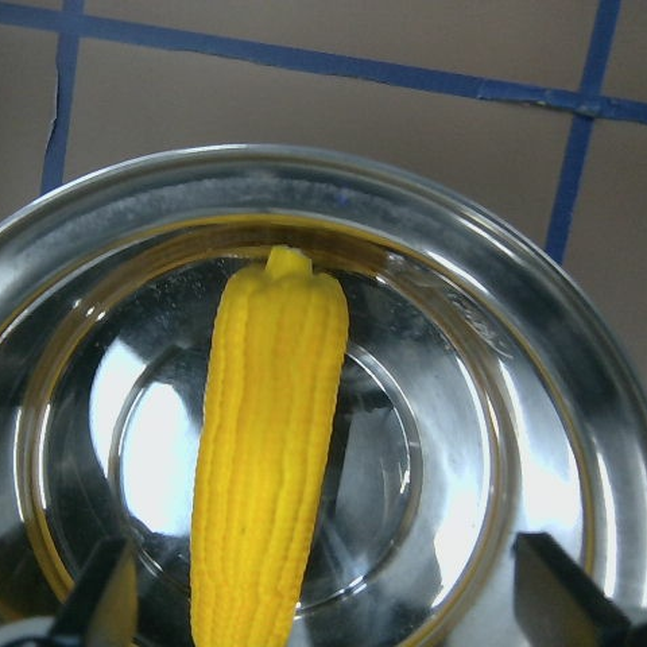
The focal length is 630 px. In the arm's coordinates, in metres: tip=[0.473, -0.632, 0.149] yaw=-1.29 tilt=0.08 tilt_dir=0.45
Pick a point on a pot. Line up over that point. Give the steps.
Pot: pixel (30, 423)
Going straight down, the gripper lands at: (311, 486)
Offset right in the picture ≈ -0.107 m
Offset up in the picture ≈ 0.019 m
Picture right, in the arm's axes = (cos(yaw), sin(yaw)) = (cos(-1.29), sin(-1.29)) = (0.277, -0.961)
Picture up, in the arm's axes = (-sin(yaw), cos(yaw)) = (0.961, 0.277)
Move = offset right · picture right + offset up · picture up = -0.107 · (0.277, -0.961) + 0.019 · (0.961, 0.277) = (-0.011, 0.108) m
New position = tip + move = (0.473, -0.632) + (-0.011, 0.108) = (0.462, -0.524) m
Distance to move = √((-0.011)² + 0.108²) = 0.109 m
Already lined up (within 0.02 m)? 0.109 ≥ 0.02, so no
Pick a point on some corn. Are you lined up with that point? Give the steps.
Corn: pixel (281, 324)
Going straight down, the gripper lands at: (311, 486)
Offset right in the picture ≈ -0.010 m
Offset up in the picture ≈ 0.057 m
Picture right, in the arm's axes = (cos(yaw), sin(yaw)) = (cos(-1.29), sin(-1.29)) = (0.277, -0.961)
Picture up, in the arm's axes = (-sin(yaw), cos(yaw)) = (0.961, 0.277)
Move = offset right · picture right + offset up · picture up = -0.010 · (0.277, -0.961) + 0.057 · (0.961, 0.277) = (0.052, 0.025) m
New position = tip + move = (0.473, -0.632) + (0.052, 0.025) = (0.525, -0.607) m
Distance to move = √(0.052² + 0.025²) = 0.058 m
Lined up (within 0.02 m)? 0.058 ≥ 0.02, so no
